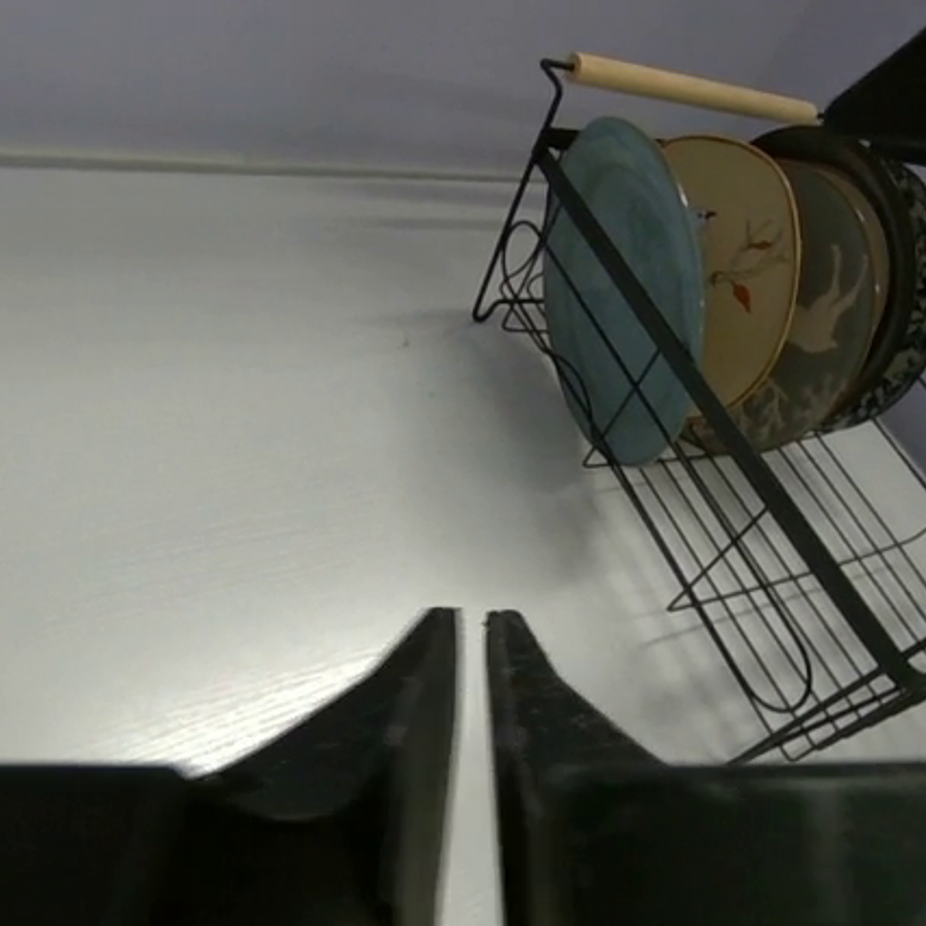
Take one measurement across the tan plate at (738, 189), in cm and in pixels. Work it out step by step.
Physical size ~ 16.2 cm
Opposite edges: (722, 137), (765, 378)
Apparent size = sqrt((765 - 722)**2 + (378 - 137)**2) = 245 px
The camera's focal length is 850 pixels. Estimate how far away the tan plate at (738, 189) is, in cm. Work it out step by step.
Depth = focal length * physical size / apparent size = 850 * 16.2 / 245 = 56.2 cm
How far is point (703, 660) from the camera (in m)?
0.550
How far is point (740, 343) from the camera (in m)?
0.565
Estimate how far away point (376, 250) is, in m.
0.663
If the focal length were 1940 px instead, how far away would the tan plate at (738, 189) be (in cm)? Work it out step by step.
Depth = focal length * physical size / apparent size = 1940 * 16.2 / 245 = 128.3 cm
